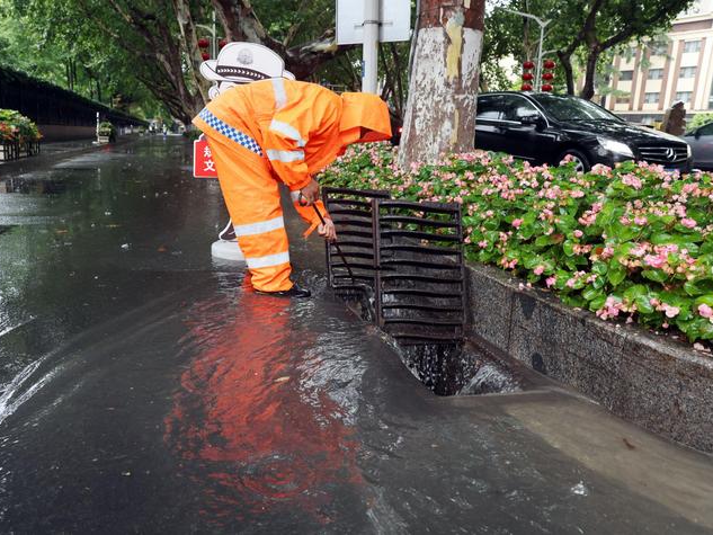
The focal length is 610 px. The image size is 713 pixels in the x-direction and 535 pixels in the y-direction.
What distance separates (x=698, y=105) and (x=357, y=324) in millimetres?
68857

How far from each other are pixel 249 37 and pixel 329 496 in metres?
11.6

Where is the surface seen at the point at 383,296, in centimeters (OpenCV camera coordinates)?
(18, 19, 399)

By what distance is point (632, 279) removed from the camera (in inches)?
120

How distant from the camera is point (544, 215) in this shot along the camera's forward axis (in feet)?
11.8

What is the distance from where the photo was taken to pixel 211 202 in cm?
959

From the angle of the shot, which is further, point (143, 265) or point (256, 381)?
point (143, 265)

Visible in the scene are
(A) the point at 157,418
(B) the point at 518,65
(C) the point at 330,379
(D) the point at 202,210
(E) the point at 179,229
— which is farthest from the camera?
(B) the point at 518,65

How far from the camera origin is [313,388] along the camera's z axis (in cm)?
287

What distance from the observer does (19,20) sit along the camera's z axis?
33.7 meters

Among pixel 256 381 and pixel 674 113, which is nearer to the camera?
pixel 256 381

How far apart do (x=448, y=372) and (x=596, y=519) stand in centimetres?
198

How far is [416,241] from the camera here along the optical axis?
179 inches

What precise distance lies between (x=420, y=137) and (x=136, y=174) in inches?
399

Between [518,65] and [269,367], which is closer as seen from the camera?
[269,367]

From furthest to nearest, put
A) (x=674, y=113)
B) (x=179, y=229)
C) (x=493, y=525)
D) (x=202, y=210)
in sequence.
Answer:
(x=674, y=113) → (x=202, y=210) → (x=179, y=229) → (x=493, y=525)

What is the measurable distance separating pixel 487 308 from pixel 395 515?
2.10 metres

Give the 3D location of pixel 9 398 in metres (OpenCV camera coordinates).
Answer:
(-1.54, 0.58, 2.67)

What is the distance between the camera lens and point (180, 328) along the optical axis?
3619mm

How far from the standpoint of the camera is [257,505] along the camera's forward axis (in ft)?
6.39

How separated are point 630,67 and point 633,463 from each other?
76287 millimetres

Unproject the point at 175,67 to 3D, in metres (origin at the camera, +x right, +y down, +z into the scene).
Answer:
(-6.70, -7.40, 22.34)

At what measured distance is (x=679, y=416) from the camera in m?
2.58
